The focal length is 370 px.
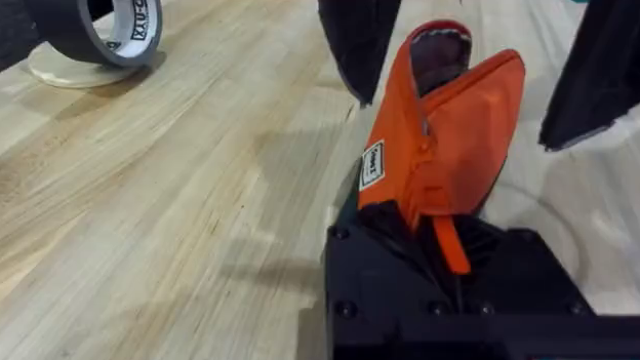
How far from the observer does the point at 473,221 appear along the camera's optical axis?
16.7cm

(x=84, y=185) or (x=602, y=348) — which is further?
(x=84, y=185)

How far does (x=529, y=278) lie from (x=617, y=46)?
8.8 centimetres

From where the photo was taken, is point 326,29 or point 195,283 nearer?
point 326,29

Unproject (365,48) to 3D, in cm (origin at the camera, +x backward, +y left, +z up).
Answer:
(-14.5, -1.8, 5.1)

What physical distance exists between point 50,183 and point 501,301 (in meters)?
0.286

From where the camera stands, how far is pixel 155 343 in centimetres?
19.3

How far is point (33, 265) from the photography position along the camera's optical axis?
216 millimetres

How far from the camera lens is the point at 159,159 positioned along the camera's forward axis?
11.31 inches

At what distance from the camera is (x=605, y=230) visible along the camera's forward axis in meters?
0.287

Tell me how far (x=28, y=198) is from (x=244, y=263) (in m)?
0.154

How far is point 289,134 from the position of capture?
325mm

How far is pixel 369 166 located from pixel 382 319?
4.11 inches

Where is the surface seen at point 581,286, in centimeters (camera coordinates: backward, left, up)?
(-24.7, -17.3, -7.1)

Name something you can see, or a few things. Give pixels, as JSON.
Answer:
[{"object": "tape roll", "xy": [107, 27]}]

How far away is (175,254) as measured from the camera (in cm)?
23.1

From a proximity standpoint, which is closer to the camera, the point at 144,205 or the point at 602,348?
the point at 602,348

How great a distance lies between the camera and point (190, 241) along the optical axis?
23.9 cm
